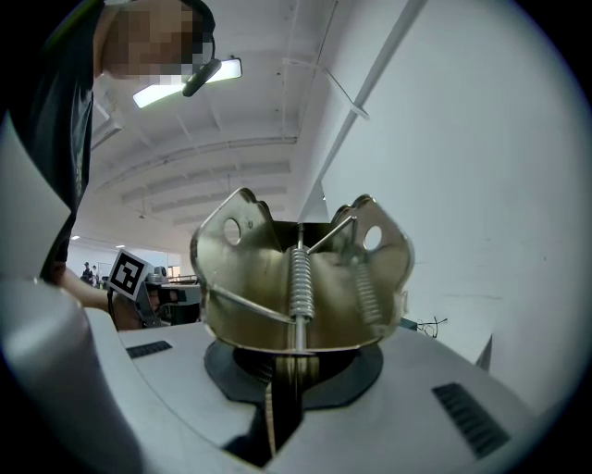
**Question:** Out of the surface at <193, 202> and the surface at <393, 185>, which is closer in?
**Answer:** the surface at <393, 185>

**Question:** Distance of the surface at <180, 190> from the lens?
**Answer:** about 3.72 m

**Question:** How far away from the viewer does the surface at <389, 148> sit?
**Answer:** about 0.65 m

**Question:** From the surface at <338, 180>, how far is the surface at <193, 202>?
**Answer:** about 5.44 m

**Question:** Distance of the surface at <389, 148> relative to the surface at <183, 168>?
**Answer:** about 4.27 m

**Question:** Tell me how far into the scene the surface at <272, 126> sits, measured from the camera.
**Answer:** about 2.16 m

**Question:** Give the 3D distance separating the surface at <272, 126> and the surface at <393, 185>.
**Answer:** about 2.48 m

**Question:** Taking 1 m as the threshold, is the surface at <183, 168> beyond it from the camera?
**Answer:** yep

